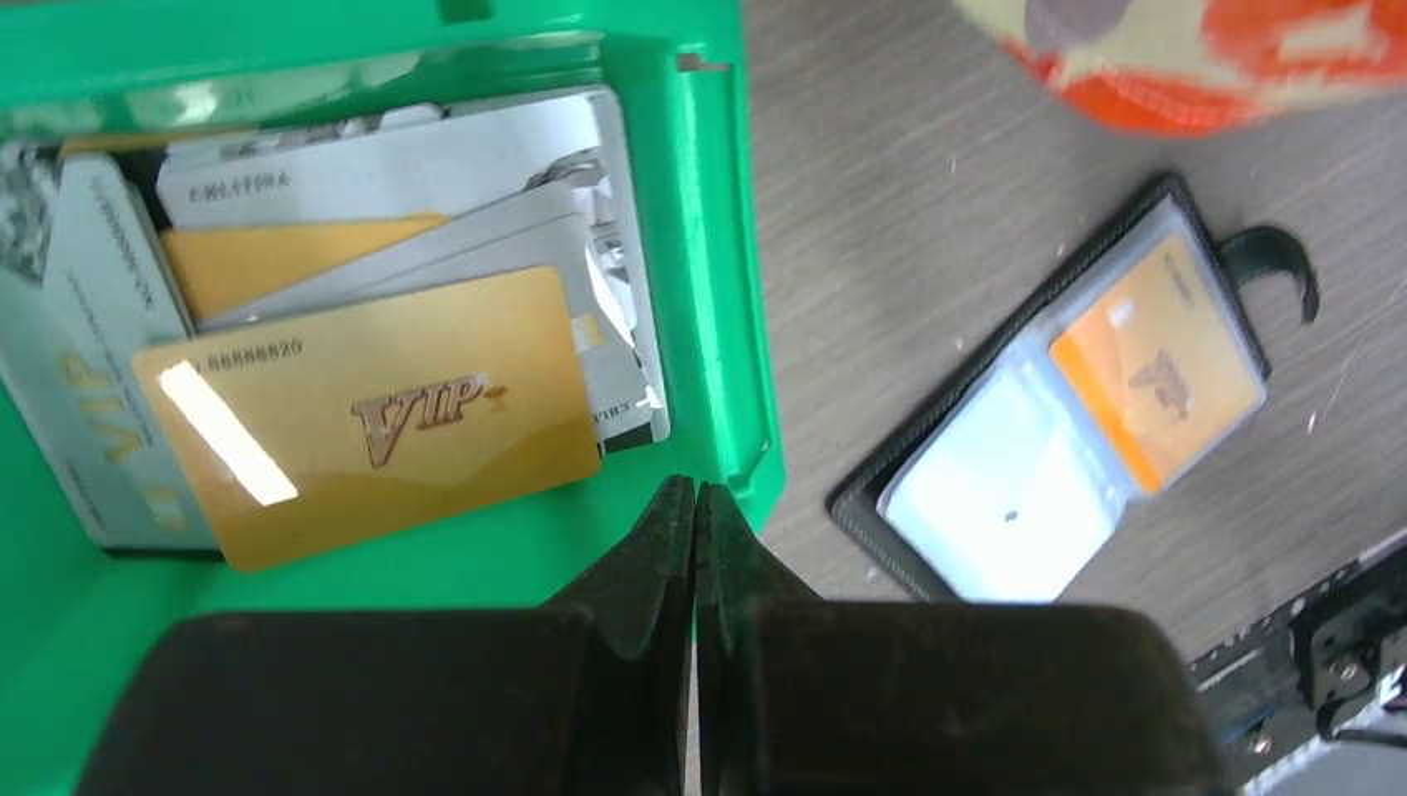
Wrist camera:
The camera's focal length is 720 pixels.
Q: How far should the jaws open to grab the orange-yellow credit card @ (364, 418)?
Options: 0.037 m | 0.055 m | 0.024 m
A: 0.055 m
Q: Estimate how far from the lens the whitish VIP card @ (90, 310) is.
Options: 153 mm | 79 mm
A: 153 mm
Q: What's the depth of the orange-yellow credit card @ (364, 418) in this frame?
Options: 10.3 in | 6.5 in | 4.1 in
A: 6.5 in
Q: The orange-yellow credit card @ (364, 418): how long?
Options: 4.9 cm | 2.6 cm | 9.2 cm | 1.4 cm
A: 9.2 cm
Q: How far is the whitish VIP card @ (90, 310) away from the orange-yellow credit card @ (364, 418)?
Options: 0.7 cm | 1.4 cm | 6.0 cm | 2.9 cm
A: 6.0 cm
